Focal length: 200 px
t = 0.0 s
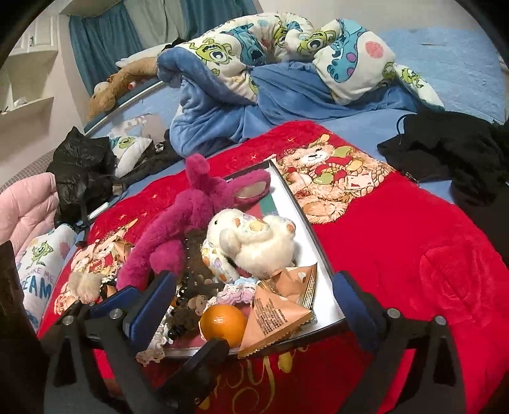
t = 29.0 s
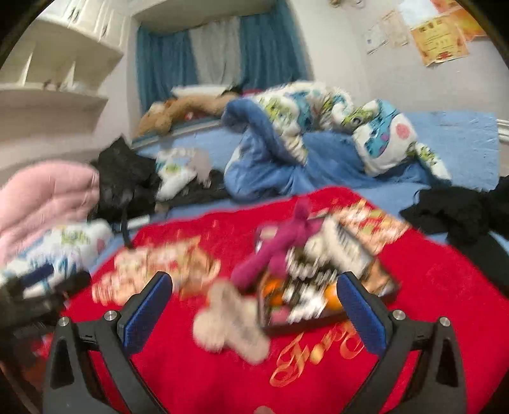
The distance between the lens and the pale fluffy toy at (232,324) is 0.22 m.
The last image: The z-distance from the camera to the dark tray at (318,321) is 0.22 m.
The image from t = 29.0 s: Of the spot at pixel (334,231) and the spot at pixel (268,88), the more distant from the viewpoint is the spot at pixel (268,88).
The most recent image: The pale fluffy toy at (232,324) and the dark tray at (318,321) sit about 0.11 m from each other.
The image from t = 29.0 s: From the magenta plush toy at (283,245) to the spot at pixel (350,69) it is 1.57 m.
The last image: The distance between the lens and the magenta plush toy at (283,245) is 0.33 m.
